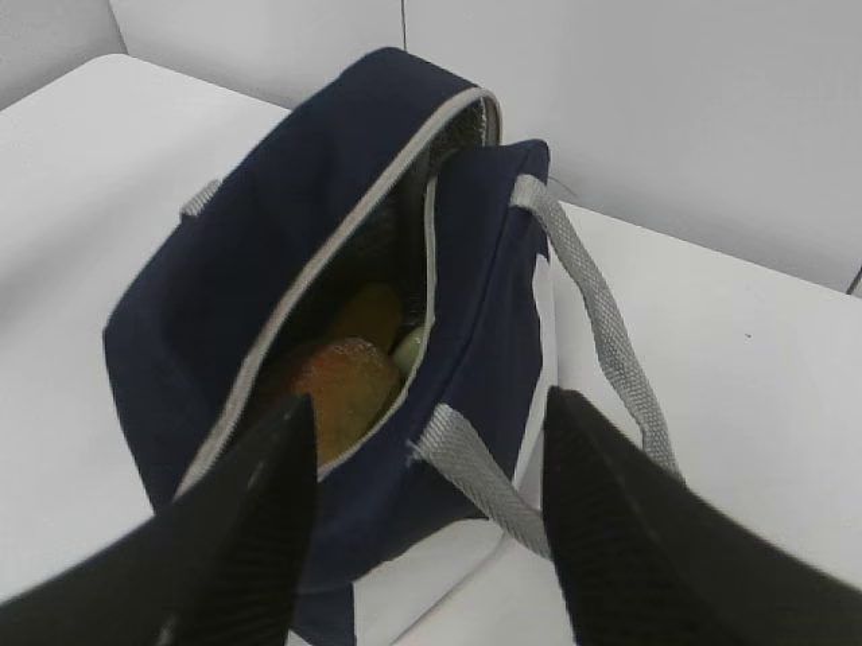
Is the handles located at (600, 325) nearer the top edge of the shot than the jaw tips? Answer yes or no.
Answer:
yes
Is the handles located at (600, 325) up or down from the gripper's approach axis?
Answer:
down
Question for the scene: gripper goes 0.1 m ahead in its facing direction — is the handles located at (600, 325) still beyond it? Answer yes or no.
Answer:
yes
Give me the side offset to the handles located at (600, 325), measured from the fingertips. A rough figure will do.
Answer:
0.08 m right
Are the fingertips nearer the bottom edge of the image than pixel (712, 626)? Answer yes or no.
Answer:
no
